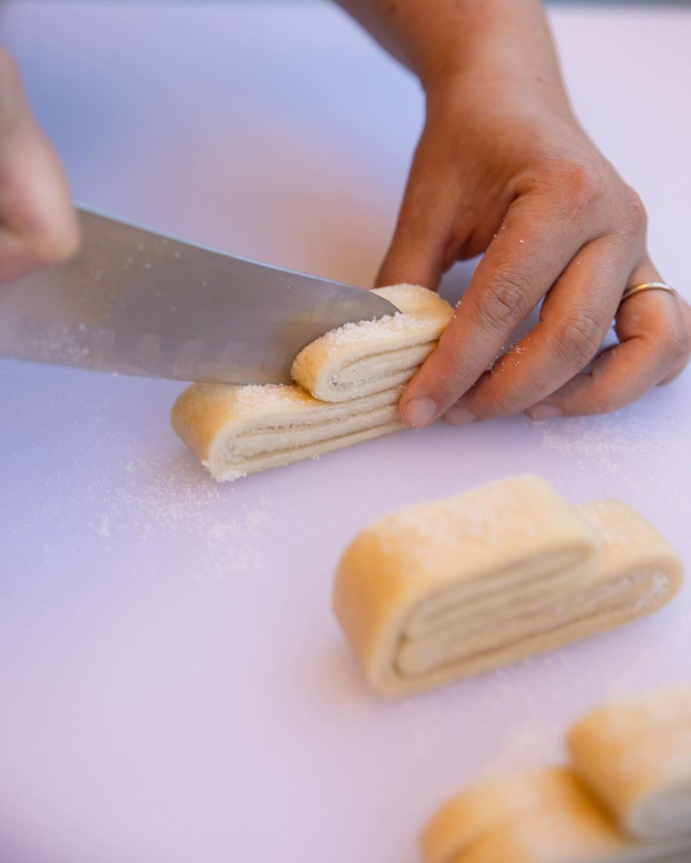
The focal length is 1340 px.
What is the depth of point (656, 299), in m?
0.460
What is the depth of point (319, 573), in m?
0.410
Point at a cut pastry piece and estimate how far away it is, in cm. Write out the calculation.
Position in the image: (494, 583)
Edges: (336, 613), (668, 546)
Size in the image = √((668 - 336)² + (613 - 546)²) = 339 px
True size ≈ 9.2 cm
Distance from the camera = focal length · true size / size in the image = 1340 · 9.2 / 339 = 36.4 cm
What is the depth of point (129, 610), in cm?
39.9
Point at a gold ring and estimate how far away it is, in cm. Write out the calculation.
Position in the image: (647, 288)
Edges: (621, 295), (671, 286)
Size in the image = √((671 - 621)² + (295 - 286)²) = 51 px
True size ≈ 1.8 cm
Distance from the camera = focal length · true size / size in the image = 1340 · 1.8 / 51 = 47.3 cm
